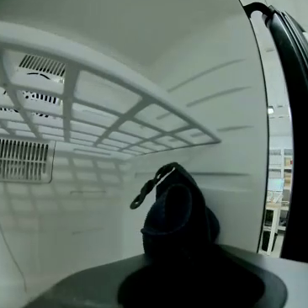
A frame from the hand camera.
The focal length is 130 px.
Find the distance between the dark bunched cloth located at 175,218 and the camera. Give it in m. 0.086 meters
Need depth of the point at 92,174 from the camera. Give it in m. 0.200 meters
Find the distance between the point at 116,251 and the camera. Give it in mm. 192 millimeters
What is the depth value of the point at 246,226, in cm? 6.6 centimeters
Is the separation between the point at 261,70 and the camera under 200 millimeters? Yep
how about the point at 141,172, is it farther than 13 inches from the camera Nope
